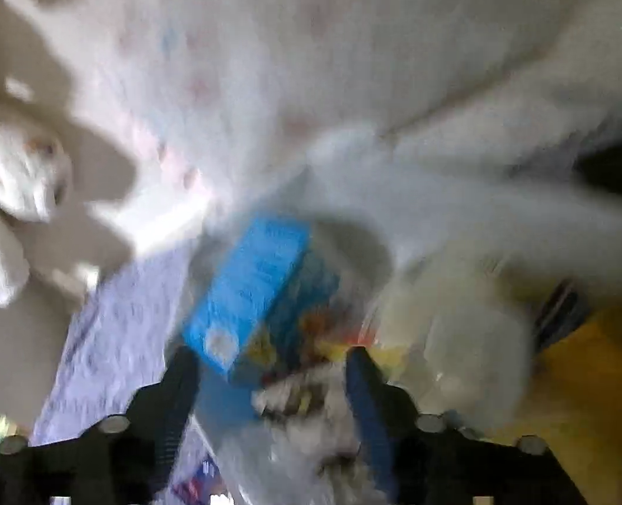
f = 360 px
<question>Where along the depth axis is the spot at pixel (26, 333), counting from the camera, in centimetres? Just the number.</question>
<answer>59.1</answer>
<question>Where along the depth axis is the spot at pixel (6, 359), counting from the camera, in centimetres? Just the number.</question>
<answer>53.4</answer>
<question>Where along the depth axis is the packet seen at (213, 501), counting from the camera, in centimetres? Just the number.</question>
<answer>20.1</answer>
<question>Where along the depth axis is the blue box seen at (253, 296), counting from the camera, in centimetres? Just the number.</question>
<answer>19.9</answer>
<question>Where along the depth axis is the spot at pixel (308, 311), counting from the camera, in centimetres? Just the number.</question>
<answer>20.9</answer>
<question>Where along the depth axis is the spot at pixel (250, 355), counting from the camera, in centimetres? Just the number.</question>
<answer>18.8</answer>
